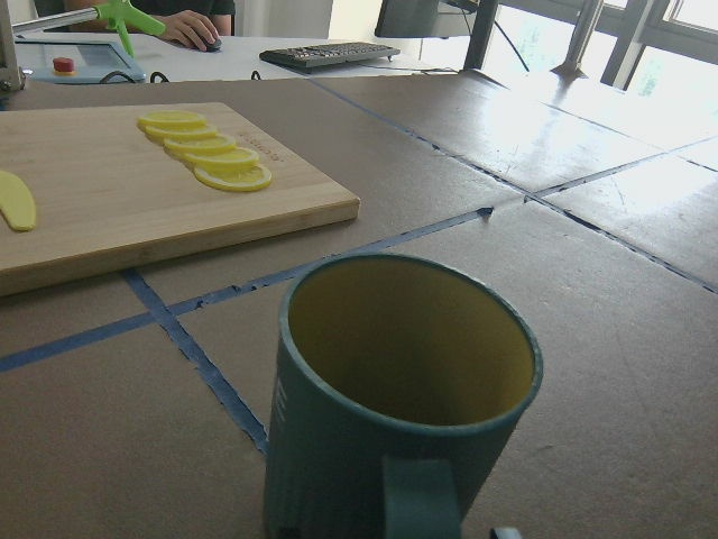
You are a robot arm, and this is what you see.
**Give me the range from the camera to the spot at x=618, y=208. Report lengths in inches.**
21.8 in

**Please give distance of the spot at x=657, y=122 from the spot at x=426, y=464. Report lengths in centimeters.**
104.4 cm

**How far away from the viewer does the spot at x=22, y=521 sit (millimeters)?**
184 mm

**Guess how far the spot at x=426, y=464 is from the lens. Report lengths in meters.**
0.131 m

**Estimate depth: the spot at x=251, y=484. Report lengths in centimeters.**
21.3 cm

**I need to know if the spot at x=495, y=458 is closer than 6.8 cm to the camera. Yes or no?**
No

